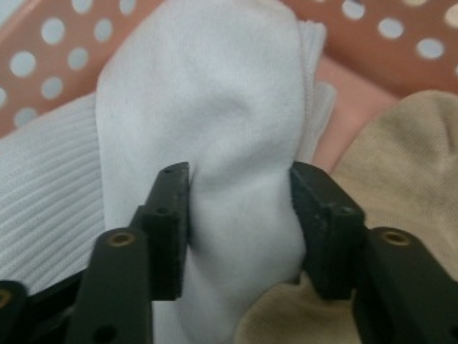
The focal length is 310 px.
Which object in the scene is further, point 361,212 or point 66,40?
point 66,40

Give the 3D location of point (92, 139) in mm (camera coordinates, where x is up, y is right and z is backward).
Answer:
(10, -44, -98)

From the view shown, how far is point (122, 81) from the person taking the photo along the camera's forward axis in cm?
10.1

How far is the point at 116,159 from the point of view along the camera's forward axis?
9.7 cm

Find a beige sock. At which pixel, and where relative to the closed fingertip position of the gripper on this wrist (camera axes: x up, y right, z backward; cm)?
[439, 165], offset (1.1, 7.2, -0.1)

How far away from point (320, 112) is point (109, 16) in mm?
87

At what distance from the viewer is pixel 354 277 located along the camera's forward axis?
0.07 m

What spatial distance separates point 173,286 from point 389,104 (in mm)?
111

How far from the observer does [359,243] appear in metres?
0.07

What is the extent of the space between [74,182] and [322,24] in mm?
109

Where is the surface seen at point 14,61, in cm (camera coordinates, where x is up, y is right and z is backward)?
(3.6, -6.9, -9.7)

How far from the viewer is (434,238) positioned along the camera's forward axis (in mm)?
107

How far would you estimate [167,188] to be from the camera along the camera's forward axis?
3.26 inches

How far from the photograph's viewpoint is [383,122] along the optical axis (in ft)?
0.39

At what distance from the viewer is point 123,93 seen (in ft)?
0.33

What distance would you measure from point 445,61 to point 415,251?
3.12 inches

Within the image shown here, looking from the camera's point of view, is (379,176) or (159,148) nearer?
(159,148)

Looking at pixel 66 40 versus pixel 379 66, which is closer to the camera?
pixel 66 40

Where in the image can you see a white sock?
[226, 100]
